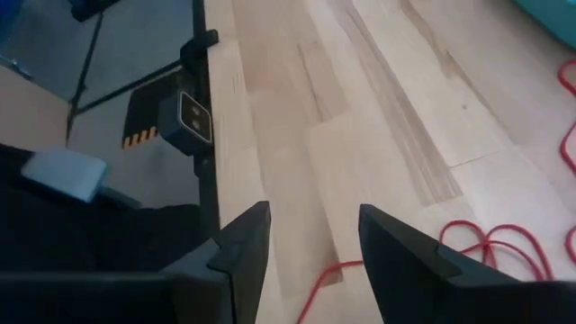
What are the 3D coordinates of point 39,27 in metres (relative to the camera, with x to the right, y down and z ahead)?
(-2.473, -1.364, 2.872)

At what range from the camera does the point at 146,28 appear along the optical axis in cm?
225.1

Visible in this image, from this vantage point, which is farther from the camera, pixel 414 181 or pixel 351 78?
pixel 351 78

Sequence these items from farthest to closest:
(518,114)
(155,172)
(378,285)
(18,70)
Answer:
(18,70) → (155,172) → (518,114) → (378,285)

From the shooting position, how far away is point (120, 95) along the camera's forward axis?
6.292 feet

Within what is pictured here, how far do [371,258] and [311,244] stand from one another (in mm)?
130

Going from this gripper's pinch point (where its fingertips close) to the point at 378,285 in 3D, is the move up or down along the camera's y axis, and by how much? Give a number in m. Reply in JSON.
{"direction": "down", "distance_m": 0.018}

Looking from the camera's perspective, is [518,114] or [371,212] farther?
[518,114]

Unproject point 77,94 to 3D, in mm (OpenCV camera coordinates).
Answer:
(-1579, -524, 2167)

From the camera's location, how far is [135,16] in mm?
2432

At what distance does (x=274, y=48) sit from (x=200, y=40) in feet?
0.38

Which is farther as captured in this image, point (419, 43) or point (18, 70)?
point (18, 70)

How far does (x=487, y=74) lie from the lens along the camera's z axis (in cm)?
22.7

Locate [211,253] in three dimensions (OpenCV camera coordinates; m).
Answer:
(-0.017, 0.020, 0.066)

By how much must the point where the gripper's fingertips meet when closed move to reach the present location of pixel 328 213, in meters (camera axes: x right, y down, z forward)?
(0.020, 0.019, 0.114)

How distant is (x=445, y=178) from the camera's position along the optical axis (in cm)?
20.4

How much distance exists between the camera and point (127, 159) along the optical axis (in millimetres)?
1581

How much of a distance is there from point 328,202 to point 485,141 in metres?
0.12

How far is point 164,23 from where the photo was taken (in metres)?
2.17

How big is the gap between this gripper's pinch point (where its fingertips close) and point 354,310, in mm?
115

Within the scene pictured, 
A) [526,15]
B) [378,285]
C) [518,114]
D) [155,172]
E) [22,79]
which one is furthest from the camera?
[22,79]

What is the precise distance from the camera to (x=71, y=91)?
2.24 m

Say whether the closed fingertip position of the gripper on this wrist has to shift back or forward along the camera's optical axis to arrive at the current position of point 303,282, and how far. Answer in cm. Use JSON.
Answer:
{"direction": "forward", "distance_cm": 9.9}

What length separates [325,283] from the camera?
202 mm

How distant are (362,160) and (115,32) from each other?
2.89 metres

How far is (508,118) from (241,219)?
0.21 meters

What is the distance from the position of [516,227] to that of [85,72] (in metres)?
2.86
